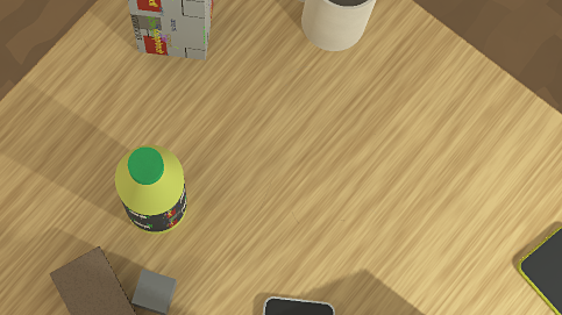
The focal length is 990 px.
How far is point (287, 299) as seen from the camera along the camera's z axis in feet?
3.177

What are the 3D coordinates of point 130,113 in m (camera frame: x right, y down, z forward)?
(-0.154, -0.045, 1.011)

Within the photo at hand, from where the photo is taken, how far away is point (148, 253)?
0.978 m

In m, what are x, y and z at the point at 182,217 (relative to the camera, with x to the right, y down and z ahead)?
(-0.097, 0.060, 0.978)

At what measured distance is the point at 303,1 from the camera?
1.024 m

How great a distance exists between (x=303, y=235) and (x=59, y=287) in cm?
24.3

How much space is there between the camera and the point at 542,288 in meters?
0.987

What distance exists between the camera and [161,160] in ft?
2.717

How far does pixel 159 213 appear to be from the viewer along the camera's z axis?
0.884m

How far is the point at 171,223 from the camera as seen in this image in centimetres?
95.3

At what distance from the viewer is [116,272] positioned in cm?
97.1

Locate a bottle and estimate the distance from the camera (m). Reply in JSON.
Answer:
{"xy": [151, 188], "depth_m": 0.847}
